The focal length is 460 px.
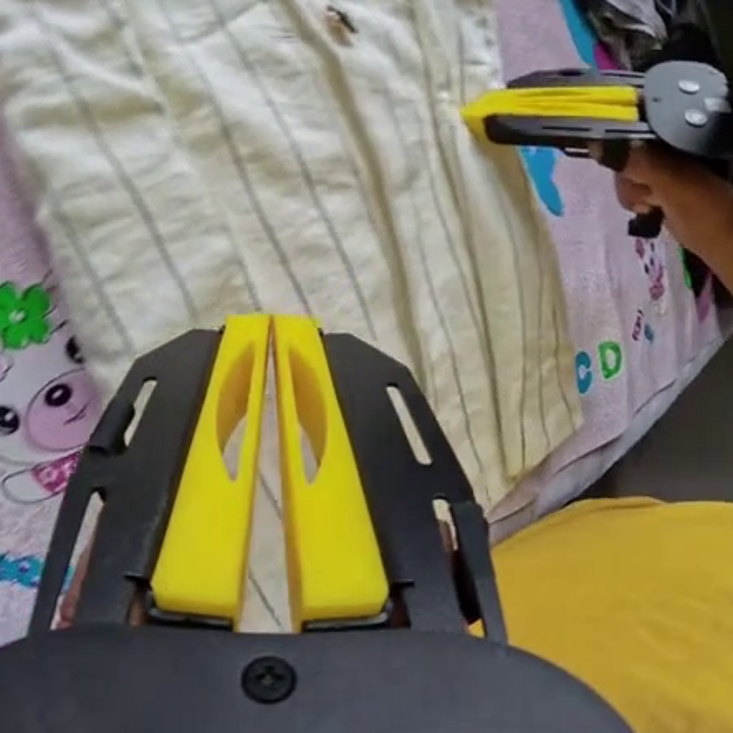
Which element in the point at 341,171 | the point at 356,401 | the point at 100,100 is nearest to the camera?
the point at 356,401

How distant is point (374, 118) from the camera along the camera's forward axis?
24.0 cm

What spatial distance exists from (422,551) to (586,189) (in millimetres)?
480

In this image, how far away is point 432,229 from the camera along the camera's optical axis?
0.293m

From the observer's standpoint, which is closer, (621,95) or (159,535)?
(159,535)

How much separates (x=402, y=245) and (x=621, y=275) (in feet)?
1.194

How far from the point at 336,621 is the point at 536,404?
1.034 feet

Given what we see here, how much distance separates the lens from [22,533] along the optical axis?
0.174 metres

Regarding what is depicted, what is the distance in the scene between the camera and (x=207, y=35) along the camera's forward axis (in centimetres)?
19.2

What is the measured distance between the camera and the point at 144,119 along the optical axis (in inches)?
6.31

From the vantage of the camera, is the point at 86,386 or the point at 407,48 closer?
the point at 86,386

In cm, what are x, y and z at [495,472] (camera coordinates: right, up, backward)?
(9.8, -7.8, -34.4)

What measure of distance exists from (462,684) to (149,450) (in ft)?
0.208

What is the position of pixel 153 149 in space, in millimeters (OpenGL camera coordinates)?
(-85, 90, -164)

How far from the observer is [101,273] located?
0.520ft

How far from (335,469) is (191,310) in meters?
0.125

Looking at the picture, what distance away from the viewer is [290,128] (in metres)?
0.214

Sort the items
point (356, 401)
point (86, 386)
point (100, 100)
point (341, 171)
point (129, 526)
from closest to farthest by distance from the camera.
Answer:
point (129, 526) < point (356, 401) < point (100, 100) < point (86, 386) < point (341, 171)

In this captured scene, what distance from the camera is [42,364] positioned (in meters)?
0.174

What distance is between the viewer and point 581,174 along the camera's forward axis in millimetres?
437

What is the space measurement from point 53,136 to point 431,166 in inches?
8.83

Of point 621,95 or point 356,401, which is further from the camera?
point 621,95

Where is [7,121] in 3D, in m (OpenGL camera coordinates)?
(-0.135, 0.096, -0.127)
